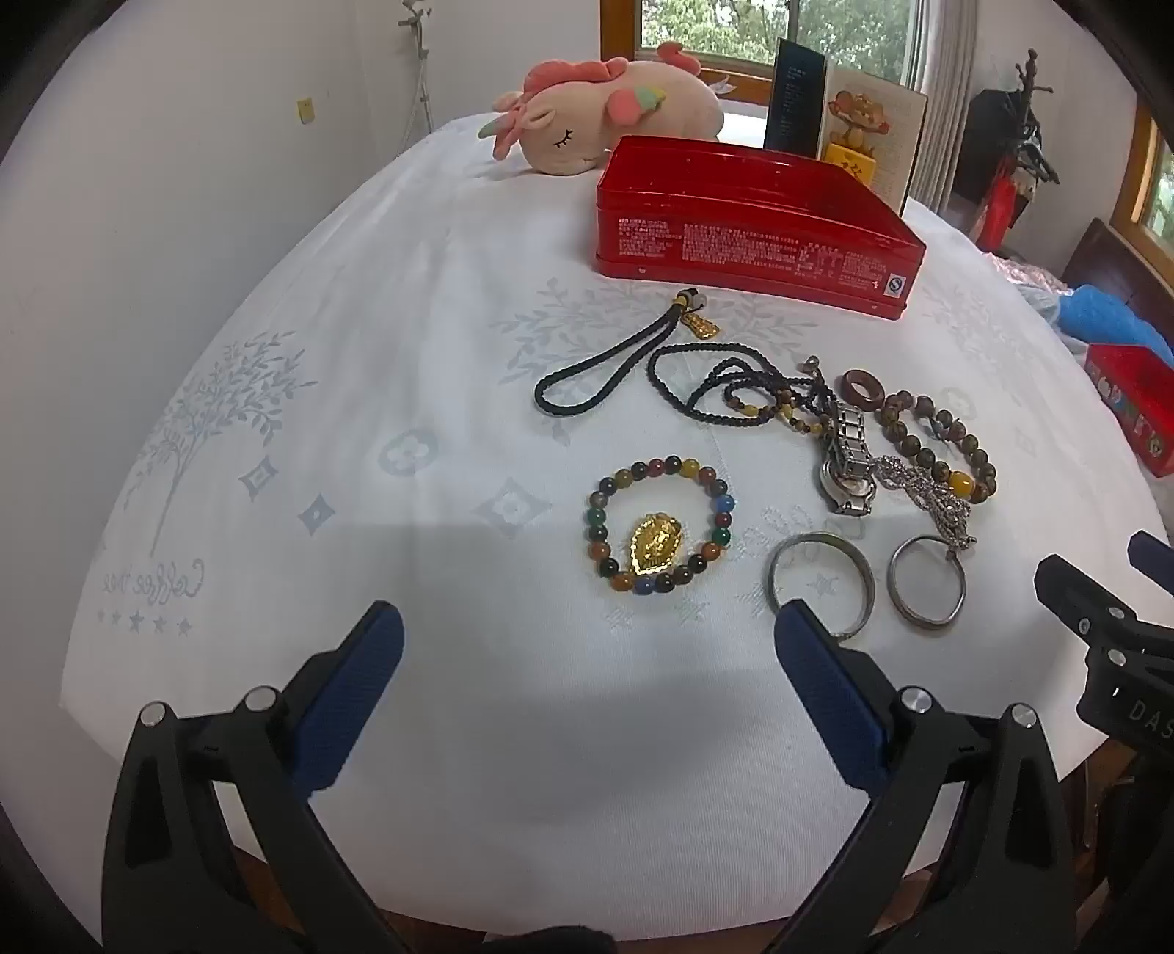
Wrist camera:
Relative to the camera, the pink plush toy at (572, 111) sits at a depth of 38 cm.
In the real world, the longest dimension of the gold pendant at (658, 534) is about 3 cm.
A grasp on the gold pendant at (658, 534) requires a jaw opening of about 2 cm.
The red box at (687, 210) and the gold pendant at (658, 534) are 21 cm apart.
